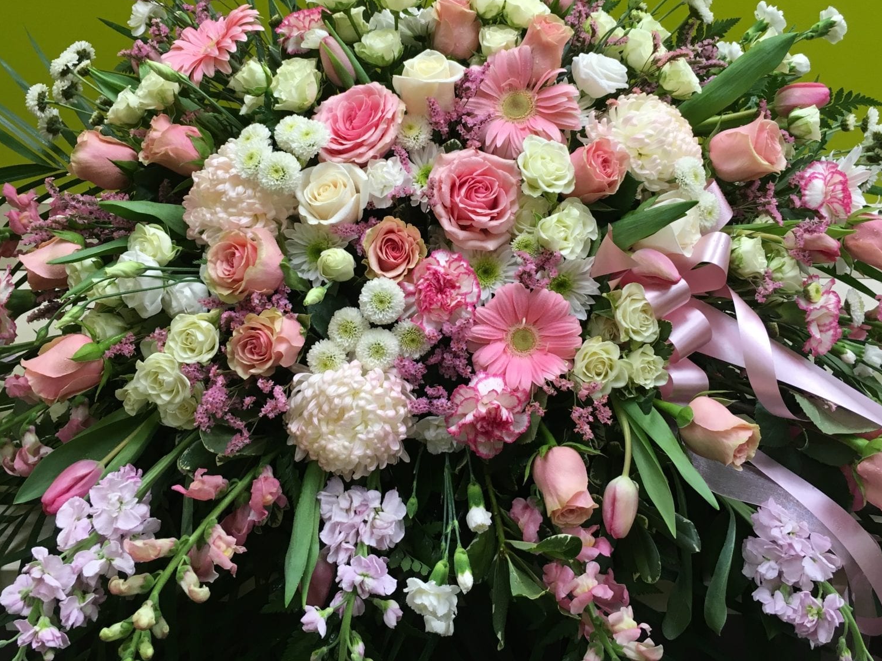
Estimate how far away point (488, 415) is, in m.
0.762
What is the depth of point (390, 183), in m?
0.815
